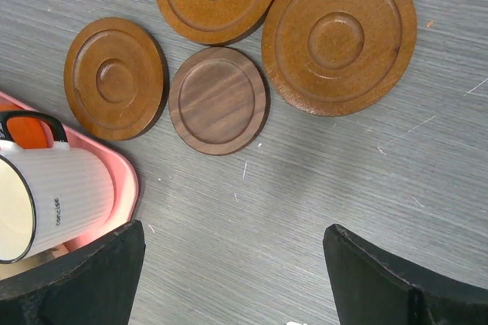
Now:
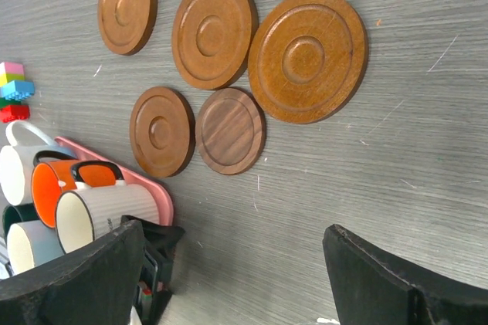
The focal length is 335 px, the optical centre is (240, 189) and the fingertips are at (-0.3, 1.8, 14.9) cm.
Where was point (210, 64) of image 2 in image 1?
[208, 10]
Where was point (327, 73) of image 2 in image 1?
[362, 66]
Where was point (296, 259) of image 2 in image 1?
[276, 260]
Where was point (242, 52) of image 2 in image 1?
[260, 9]
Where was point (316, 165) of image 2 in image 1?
[321, 164]
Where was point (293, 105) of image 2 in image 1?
[312, 91]
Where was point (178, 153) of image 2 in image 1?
[140, 113]
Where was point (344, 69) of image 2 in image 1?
[384, 67]
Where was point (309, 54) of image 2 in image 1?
[342, 36]
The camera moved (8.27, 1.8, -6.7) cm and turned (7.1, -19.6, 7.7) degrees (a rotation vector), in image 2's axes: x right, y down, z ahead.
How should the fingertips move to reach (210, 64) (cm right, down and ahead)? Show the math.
In image 1: (208, 10)
Lens distortion: small
Without the rotation = (208, 10) rotated by (-7.1, 19.6, -7.7) degrees = (302, 56)
Parallax in x = 302 - 210 = 92 px
Pixels from centre = 302 - 240 = 62 px
Depth = (focal length * move right - pixels from centre * move ahead) / parallax = (335 * 8.27 - 62 * (-6.7)) / 92 = (2770.45 - (-415.4)) / 92 = 3185.85 / 92 = 34.6 cm
Right of the camera = (x - centre x) * depth / focal length = (210 - 240) * 34.6 / 335 = -3.1 cm
Down from the camera = (y - centre y) * depth / focal length = (64 - 189) * 34.6 / 335 = -12.9 cm
From the fingertips = (right, down, depth) - fingertips = (-3.1, -12.9, 34.6) - (-0.3, 1.8, 14.9) = (-2.8, -14.7, 19.7) cm
Between the fingers? no
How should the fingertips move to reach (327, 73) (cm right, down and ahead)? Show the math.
In image 1: (362, 66)
Lens distortion: small
Without the rotation = (362, 66) rotated by (-7.1, 19.6, -7.7) degrees = (487, 66)
Parallax in x = 487 - 327 = 160 px
Pixels from centre = 487 - 240 = 247 px
Depth = (focal length * move right - pixels from centre * move ahead) / parallax = (335 * 8.27 - 247 * (-6.7)) / 160 = (2770.45 - (-1654.9)) / 160 = 4425.35 / 160 = 27.7 cm
Right of the camera = (x - centre x) * depth / focal length = (327 - 240) * 27.7 / 335 = 7.2 cm
Down from the camera = (y - centre y) * depth / focal length = (73 - 189) * 27.7 / 335 = -9.6 cm
From the fingertips = (right, down, depth) - fingertips = (7.2, -9.6, 27.7) - (-0.3, 1.8, 14.9) = (7.5, -11.4, 12.8) cm
Between the fingers? no
